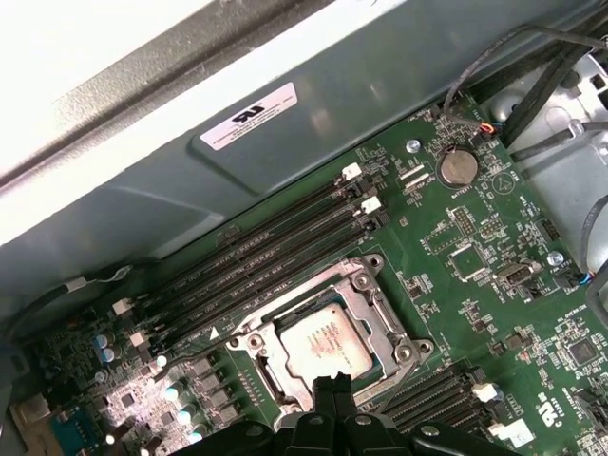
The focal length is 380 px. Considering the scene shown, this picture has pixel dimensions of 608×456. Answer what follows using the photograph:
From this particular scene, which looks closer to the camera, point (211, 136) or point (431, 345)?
point (211, 136)

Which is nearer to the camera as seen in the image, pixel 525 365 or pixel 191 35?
pixel 191 35

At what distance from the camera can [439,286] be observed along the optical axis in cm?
21.2

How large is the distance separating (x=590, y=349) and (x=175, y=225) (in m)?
0.231

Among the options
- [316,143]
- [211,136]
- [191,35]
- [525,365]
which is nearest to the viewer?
[191,35]

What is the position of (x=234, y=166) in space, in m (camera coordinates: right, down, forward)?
(-0.026, -0.026, 0.145)

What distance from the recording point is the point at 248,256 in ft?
0.716

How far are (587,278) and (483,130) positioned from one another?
0.091 m

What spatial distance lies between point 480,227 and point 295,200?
10.5 cm

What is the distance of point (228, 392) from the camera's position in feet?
0.706

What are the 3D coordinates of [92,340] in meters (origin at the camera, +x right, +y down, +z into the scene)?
(-0.127, 0.065, 0.226)

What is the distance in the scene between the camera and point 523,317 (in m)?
0.208

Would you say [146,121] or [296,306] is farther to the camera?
[296,306]

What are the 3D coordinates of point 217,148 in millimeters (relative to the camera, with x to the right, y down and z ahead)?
(-27, -27, 119)

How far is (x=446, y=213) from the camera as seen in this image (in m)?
0.212

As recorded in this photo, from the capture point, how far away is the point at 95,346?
0.740 ft

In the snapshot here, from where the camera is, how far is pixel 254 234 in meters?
0.218

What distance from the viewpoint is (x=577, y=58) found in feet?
0.687

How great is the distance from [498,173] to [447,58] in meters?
0.081

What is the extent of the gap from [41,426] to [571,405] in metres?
0.295

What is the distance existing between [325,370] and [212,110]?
0.170 m

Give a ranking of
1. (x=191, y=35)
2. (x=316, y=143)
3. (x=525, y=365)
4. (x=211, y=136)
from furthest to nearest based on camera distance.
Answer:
(x=525, y=365)
(x=316, y=143)
(x=211, y=136)
(x=191, y=35)

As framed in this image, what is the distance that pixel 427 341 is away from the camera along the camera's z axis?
21.0 cm
